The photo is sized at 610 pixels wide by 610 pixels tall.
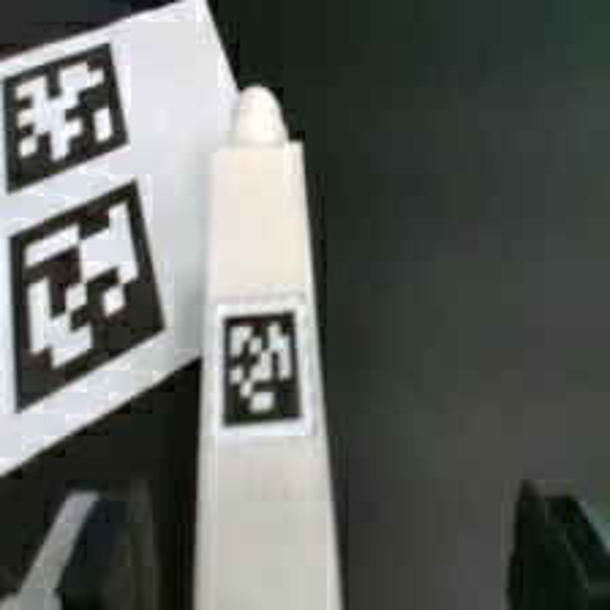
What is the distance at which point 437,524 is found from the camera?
0.431 ft

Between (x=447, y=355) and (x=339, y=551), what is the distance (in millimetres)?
58

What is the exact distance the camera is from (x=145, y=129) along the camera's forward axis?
0.191m

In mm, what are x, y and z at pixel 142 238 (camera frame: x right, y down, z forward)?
(-65, -14, 168)

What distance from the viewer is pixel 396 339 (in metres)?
0.156

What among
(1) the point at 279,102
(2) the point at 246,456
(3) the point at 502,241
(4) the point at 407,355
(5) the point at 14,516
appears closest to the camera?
(2) the point at 246,456

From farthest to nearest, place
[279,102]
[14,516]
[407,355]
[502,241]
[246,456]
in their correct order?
[279,102] > [502,241] > [407,355] > [14,516] > [246,456]

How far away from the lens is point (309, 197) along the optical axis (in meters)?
0.181

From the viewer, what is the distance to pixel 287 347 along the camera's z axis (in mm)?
115

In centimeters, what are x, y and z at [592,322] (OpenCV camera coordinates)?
(10.7, 0.5, 16.3)

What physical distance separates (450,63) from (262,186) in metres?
0.132

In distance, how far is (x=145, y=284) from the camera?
15.9cm

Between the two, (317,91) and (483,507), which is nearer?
(483,507)

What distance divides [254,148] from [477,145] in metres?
0.112

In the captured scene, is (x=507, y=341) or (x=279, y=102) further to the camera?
(x=279, y=102)

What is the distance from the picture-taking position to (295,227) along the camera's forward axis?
131 millimetres

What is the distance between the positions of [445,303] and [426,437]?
3.5 centimetres

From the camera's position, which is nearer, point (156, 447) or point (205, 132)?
point (156, 447)

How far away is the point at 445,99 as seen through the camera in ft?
0.693

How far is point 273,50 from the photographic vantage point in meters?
0.219

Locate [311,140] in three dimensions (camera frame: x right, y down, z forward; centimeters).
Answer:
(0.1, -4.1, 19.5)

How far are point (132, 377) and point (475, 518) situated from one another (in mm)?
113

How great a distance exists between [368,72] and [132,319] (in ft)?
0.432
